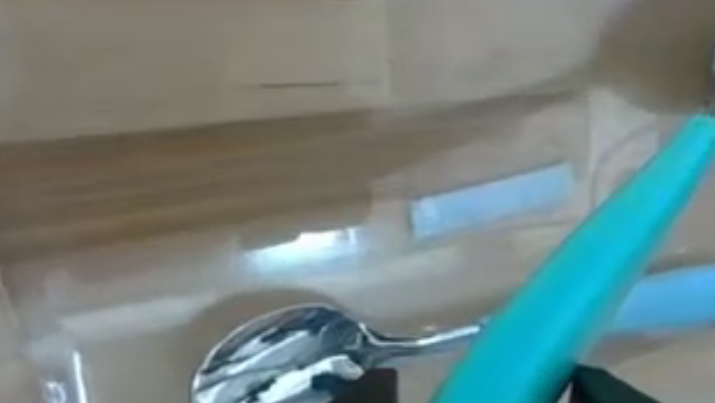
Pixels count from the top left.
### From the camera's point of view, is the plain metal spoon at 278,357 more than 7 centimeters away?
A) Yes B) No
A

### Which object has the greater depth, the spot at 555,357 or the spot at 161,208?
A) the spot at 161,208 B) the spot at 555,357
A

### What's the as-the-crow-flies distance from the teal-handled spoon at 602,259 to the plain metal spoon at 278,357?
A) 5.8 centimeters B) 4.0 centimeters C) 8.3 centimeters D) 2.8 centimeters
C

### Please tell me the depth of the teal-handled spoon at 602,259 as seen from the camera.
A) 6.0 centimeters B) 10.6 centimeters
B

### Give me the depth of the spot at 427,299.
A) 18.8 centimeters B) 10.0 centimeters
A

